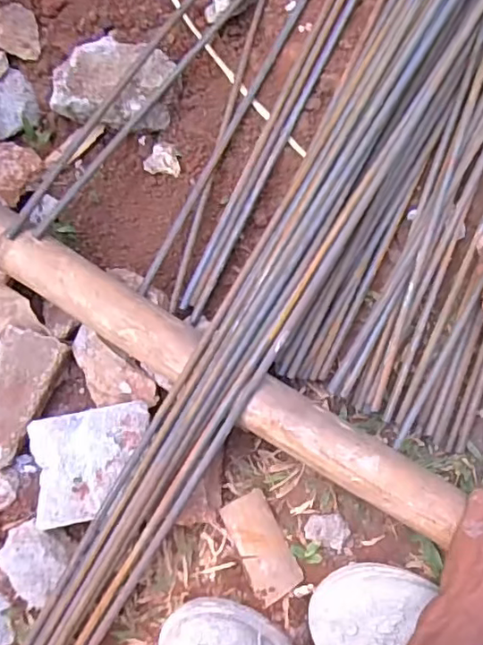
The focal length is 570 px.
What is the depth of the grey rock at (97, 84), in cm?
55.8
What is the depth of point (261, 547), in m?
0.496
